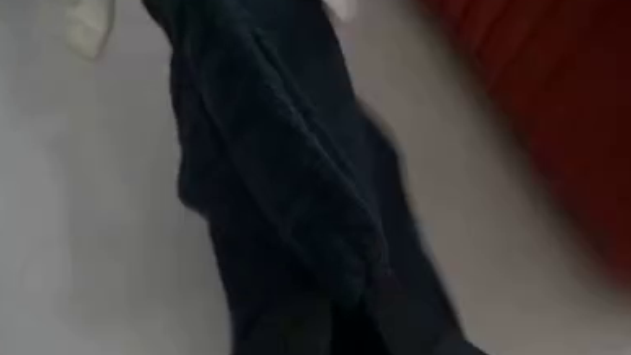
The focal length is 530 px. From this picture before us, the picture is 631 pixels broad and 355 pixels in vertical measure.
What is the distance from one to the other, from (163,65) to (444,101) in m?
0.24

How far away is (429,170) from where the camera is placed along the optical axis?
42.9 cm

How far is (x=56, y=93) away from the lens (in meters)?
0.40

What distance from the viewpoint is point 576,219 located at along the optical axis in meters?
0.43

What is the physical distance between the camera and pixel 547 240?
16.28 inches

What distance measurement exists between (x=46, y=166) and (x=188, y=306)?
0.15m

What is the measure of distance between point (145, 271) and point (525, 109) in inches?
11.89

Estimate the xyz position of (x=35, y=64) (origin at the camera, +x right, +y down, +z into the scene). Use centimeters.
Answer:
(-22.6, -9.1, 41.2)

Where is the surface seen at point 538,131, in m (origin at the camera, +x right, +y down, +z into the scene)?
(0.166, -0.034, 0.407)

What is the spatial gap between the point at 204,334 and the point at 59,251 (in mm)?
112

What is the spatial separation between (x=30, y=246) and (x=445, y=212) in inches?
11.73

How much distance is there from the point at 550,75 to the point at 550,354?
0.19 m

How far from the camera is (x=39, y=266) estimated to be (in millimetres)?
331

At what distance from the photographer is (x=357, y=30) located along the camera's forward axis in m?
0.50

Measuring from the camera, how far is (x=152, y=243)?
0.35 m

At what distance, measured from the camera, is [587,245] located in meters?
0.42

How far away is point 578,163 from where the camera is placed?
377mm

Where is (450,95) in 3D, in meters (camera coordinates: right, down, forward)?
(0.117, -0.072, 0.475)
